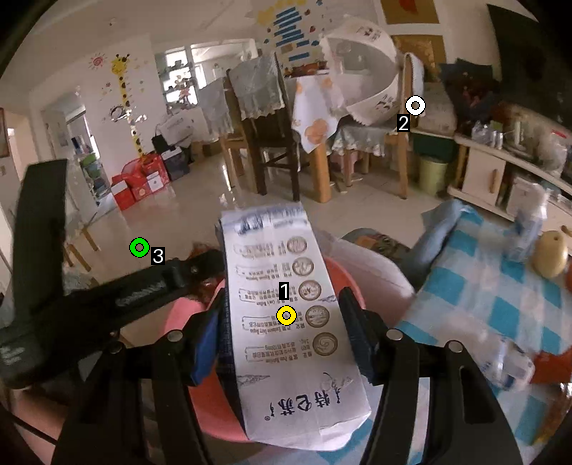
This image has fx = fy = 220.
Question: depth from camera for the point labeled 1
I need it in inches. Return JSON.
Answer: {"result_in": 3.8}

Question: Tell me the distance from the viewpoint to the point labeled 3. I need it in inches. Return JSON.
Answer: {"result_in": 54.1}

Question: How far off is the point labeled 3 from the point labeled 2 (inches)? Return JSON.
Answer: {"result_in": 80.5}

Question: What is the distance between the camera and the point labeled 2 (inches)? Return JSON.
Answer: {"result_in": 36.3}

